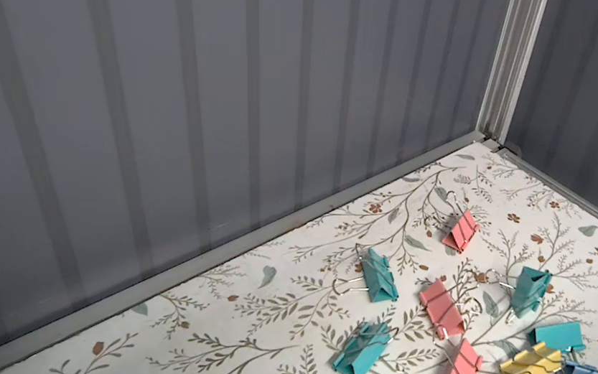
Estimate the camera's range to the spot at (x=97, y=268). 47.5 cm
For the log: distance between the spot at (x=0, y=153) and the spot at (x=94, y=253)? 11.2 cm
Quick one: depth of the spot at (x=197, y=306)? 45.5 cm
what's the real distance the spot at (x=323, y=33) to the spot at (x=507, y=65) 35.6 cm
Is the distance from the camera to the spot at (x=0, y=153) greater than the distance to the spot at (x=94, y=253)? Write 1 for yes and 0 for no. 0
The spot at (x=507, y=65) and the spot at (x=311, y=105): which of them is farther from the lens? the spot at (x=507, y=65)
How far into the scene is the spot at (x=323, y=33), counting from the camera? 48.2 cm
